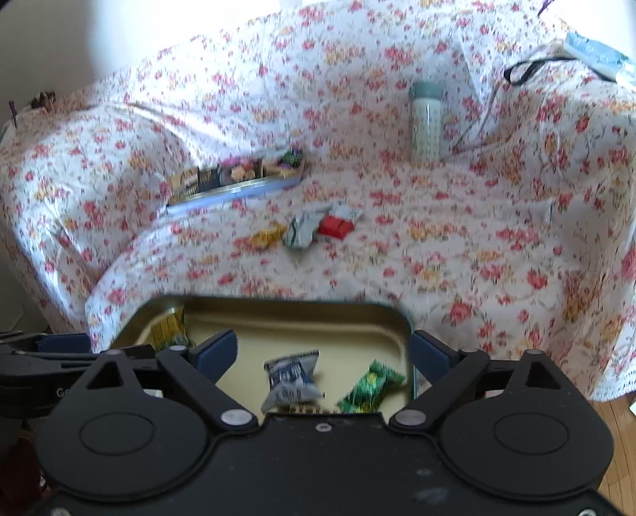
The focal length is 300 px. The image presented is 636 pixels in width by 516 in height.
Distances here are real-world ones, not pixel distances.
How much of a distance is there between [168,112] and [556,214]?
0.804 metres

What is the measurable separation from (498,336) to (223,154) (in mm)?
711

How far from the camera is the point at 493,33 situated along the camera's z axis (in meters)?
0.404

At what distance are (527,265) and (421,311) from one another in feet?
0.470

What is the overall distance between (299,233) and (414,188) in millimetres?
235

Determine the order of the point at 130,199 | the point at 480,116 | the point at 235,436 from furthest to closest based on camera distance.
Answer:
the point at 130,199, the point at 480,116, the point at 235,436

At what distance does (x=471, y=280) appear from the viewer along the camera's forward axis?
0.935ft

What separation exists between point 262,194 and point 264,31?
0.368 meters

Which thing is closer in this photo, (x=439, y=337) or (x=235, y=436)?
(x=235, y=436)

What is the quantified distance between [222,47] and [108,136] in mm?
323

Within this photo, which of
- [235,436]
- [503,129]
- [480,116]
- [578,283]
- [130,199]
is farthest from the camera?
[130,199]

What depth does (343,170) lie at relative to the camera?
1.995ft

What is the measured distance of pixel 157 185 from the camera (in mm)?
608

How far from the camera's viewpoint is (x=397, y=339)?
0.263 metres

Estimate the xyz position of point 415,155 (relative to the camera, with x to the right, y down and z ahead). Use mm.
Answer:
(188, -223, 583)

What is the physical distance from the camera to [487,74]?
444 millimetres

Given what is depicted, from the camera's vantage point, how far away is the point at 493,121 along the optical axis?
464 millimetres

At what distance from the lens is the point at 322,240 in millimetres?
392

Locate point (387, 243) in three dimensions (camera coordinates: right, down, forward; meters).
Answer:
(0.076, -0.022, 0.362)

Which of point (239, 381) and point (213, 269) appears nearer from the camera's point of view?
point (239, 381)

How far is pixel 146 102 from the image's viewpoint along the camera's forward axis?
55.6 cm

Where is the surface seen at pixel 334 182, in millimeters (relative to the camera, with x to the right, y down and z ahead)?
(16, -147, 548)

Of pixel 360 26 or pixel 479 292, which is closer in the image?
pixel 479 292
